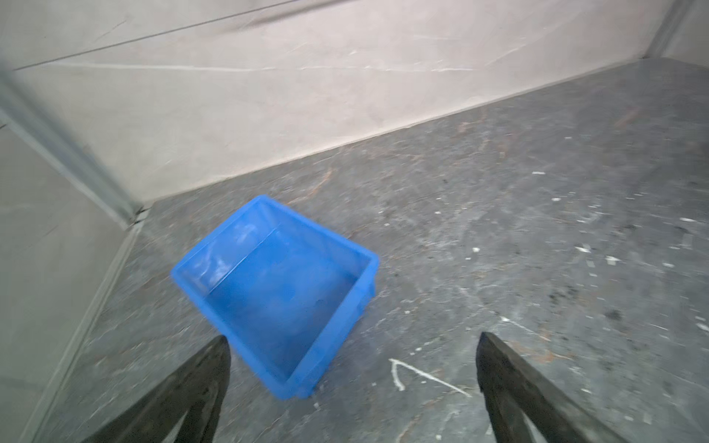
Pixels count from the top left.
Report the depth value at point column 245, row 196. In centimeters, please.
44.5 cm.

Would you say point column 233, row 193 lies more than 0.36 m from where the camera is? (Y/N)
Y.

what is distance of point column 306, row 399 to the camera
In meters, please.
0.227 m.

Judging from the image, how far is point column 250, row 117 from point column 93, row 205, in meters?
0.326 m.

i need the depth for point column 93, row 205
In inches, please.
17.9 in.

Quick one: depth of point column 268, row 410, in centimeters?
22.7 cm.

